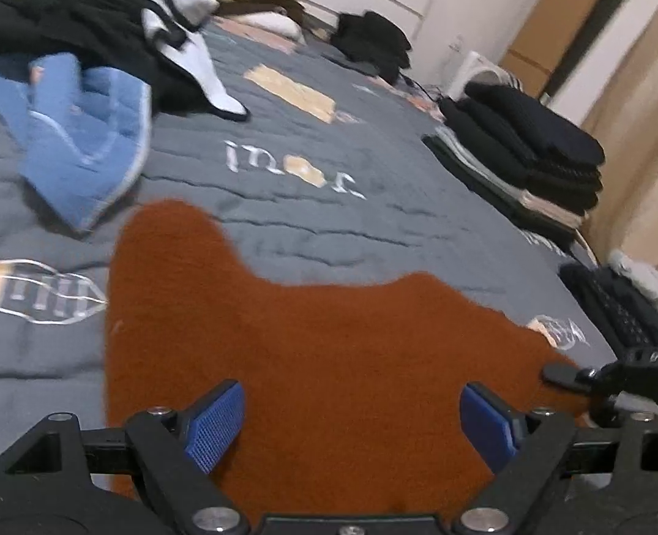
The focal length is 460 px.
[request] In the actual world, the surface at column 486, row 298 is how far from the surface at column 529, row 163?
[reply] Straight line: 393 mm.
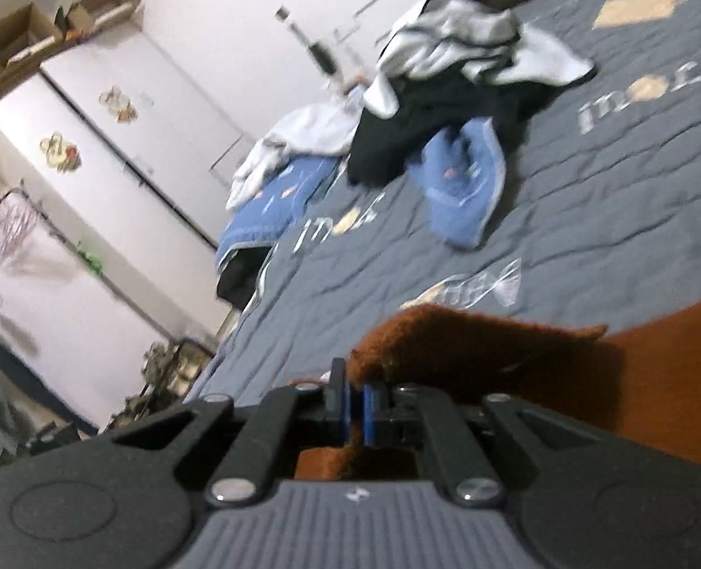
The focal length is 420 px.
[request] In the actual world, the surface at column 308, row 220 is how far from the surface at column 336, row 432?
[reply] Straight line: 762 mm.
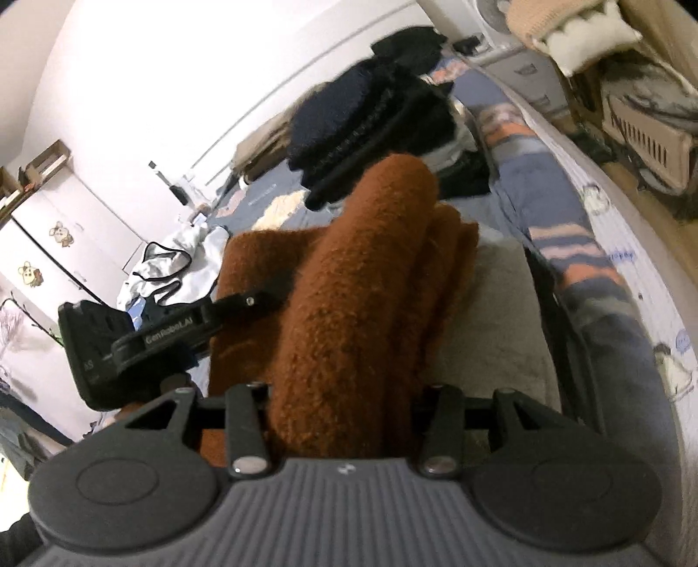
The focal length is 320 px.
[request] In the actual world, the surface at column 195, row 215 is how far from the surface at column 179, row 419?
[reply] Straight line: 2446 mm.
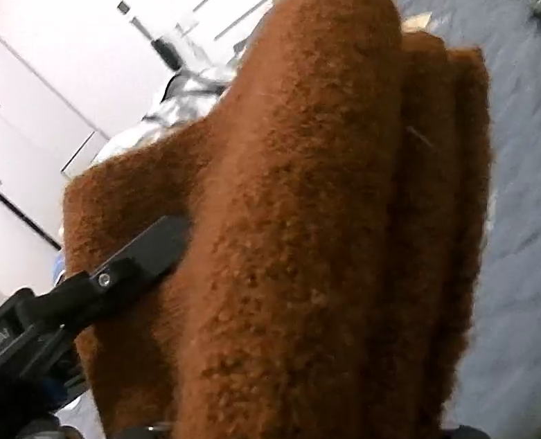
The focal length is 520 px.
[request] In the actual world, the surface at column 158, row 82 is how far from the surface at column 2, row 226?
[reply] Straight line: 1088 mm.
